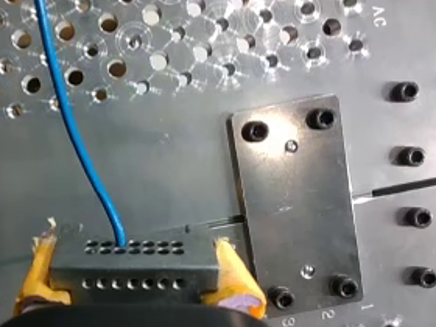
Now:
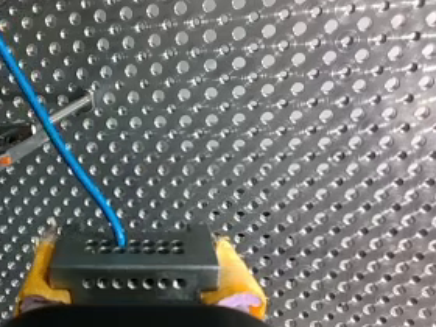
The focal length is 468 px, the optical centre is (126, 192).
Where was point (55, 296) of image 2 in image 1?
moved
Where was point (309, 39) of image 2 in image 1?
out of view
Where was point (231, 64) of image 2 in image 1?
out of view
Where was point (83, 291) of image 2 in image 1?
moved
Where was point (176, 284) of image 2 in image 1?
moved
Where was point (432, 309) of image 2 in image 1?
out of view
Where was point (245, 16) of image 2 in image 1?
out of view
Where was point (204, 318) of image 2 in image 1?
on the gripper
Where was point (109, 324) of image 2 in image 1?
on the gripper
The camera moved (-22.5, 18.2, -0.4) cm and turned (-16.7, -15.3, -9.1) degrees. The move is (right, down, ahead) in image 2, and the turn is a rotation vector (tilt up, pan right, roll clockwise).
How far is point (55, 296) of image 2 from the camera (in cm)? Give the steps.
Same point in image 1: it moved, so can't triangulate
Estimated depth ≈ 12.1 cm
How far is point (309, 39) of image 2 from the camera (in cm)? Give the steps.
Same point in image 1: out of view, so can't triangulate
Estimated depth ≈ 31.9 cm
